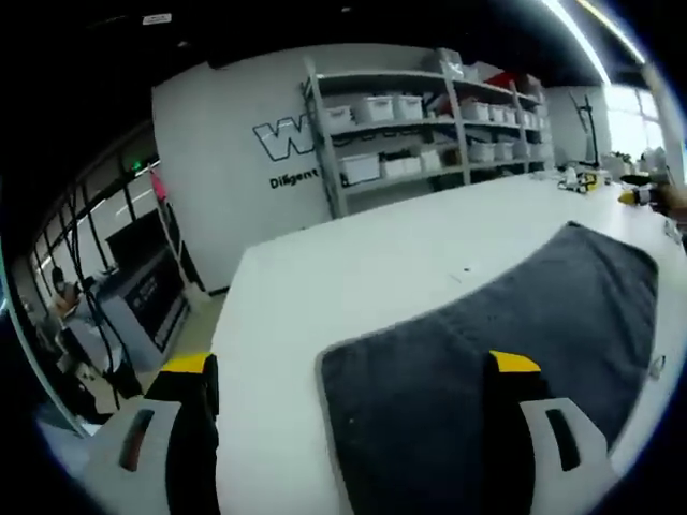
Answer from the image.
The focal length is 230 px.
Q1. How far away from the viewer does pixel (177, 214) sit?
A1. 2.388 m

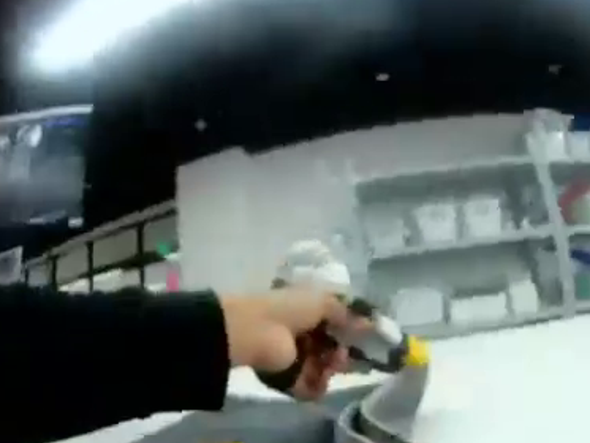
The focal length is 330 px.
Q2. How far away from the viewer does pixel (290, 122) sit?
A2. 3.070 m

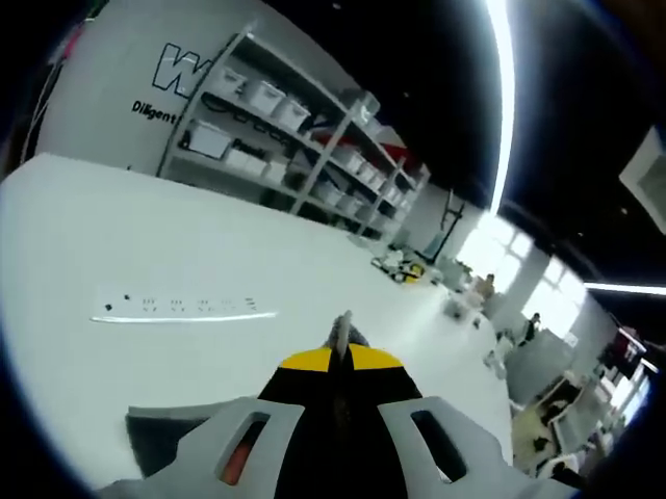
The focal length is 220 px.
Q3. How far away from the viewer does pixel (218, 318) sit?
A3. 0.270 m

